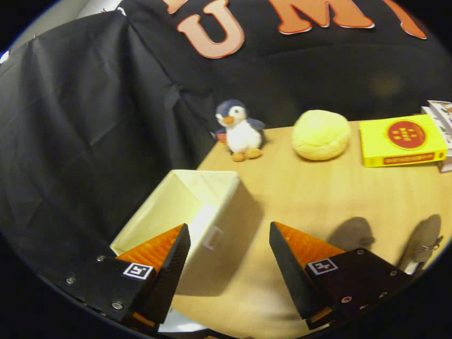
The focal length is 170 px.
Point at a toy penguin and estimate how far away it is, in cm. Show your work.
Location: (244, 127)
Endpoints: (226, 134), (261, 121)
Apparent size = √((261 - 226)² + (134 - 121)²) = 37 px
Actual size ≈ 13.0 cm
Distance = focal length · actual size / apparent size = 170 · 13.0 / 37 = 59.7 cm
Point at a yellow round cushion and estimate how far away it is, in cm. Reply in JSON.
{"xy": [322, 130], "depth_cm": 39.4}
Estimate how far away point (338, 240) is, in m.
0.253
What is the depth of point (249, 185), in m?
0.508
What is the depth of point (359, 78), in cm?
41.6
